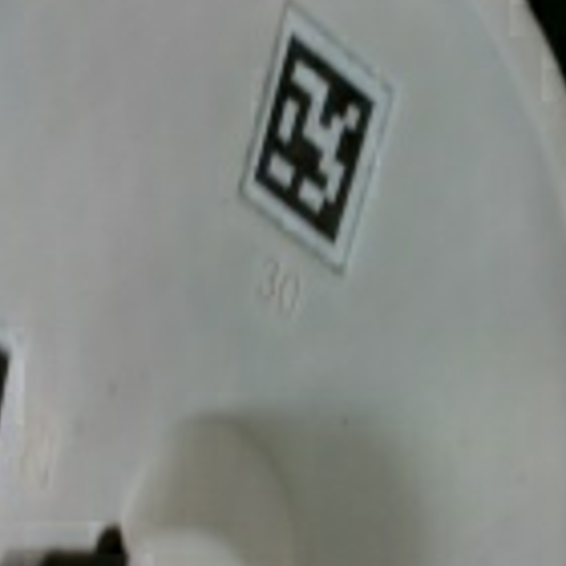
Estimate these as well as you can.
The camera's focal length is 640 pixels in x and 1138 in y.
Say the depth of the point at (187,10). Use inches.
5.3 in

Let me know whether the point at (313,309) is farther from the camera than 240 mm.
no

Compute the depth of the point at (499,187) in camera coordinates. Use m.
0.135 m

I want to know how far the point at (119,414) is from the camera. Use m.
0.152 m

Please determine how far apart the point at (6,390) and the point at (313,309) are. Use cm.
7.0 cm

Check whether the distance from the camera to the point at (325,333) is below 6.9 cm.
no

